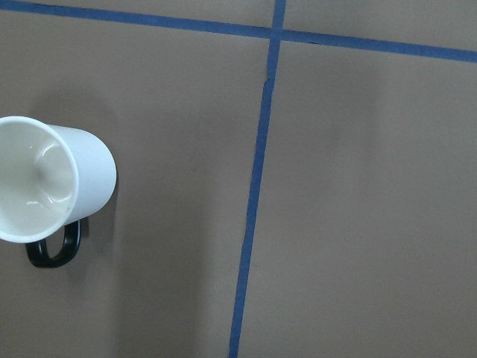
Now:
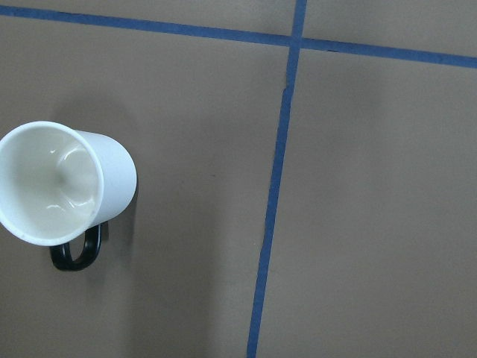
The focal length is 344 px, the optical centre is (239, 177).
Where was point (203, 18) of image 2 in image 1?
[182, 9]
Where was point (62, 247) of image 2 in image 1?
[39, 244]
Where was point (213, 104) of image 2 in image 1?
[193, 98]
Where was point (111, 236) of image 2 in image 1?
[91, 232]
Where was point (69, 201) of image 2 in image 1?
[48, 197]
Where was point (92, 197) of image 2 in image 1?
[70, 193]
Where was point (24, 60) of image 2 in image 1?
out of view
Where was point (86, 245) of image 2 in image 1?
[66, 241]
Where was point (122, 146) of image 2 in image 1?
[101, 141]
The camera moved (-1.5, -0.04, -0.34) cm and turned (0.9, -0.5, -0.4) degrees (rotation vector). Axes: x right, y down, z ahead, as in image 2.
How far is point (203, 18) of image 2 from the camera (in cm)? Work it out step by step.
Same point in image 1: (182, 9)
Lens distortion: small
Corrected for the turn = (182, 9) rotated by (-0.9, 0.5, 0.4) degrees = (187, 15)
Shift in x = 187 − 203 = -16 px
Pixels from centre = 187 − 239 = -52 px
Depth = (focal length × move right − pixels from centre × move ahead) / shift = (344 × (-1.5) − (-52) × (-0.34)) / (-16) = (-516 − 17.68) / (-16) = -533.68 / (-16) = 33.4 cm
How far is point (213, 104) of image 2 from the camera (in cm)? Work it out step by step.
Same point in image 1: (193, 98)
Lens distortion: small
Corrected for the turn = (193, 98) rotated by (-0.9, 0.5, 0.4) degrees = (197, 103)
Shift in x = 197 − 213 = -16 px
Pixels from centre = 197 − 239 = -42 px
Depth = (focal length × move right − pixels from centre × move ahead) / shift = (344 × (-1.5) − (-42) × (-0.34)) / (-16) = (-516 − 14.28) / (-16) = -530.28 / (-16) = 33.1 cm
